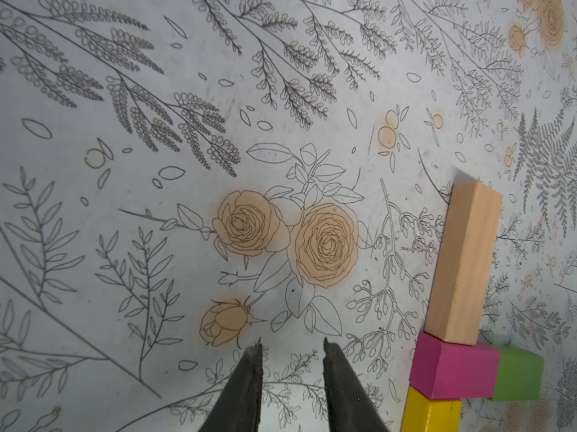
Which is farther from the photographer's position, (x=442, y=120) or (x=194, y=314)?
(x=442, y=120)

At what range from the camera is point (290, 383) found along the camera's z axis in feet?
0.368

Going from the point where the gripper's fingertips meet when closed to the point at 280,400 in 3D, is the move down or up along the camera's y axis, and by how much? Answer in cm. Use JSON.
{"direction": "down", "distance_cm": 2.8}

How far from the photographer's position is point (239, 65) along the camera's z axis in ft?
0.325

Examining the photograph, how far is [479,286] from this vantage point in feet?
0.470

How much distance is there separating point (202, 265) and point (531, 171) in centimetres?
24.9

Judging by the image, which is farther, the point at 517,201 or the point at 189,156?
the point at 517,201

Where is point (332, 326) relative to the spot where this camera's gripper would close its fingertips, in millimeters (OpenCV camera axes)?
(22, 1, 26)

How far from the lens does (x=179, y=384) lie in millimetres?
93

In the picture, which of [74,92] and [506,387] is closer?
[74,92]

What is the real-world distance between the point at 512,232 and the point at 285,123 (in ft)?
0.629

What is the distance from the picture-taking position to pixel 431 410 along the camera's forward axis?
0.132 m

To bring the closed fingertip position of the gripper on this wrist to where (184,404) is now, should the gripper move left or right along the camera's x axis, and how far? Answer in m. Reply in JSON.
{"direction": "left", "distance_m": 0.041}

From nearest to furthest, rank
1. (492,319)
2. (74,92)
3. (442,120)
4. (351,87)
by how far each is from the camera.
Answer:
(74,92), (351,87), (442,120), (492,319)

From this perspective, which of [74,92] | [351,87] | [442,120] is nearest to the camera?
[74,92]

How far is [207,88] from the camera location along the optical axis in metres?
0.094

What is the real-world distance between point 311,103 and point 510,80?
16.7 cm

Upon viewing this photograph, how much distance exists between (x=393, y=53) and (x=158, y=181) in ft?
0.435

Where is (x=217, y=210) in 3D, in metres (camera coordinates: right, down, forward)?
(-0.028, -0.002, 0.097)

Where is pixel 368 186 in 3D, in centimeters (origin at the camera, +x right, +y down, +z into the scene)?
(4.2, -1.5, 12.7)

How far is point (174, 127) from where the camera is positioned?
0.295 ft

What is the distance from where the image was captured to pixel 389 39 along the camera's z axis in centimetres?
13.0

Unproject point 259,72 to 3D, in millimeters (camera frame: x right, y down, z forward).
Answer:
(-12, -57, 102)

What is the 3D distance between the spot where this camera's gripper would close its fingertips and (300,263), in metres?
0.036

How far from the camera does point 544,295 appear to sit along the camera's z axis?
20.6cm

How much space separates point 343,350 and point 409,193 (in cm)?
8.8

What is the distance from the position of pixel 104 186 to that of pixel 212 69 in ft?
0.185
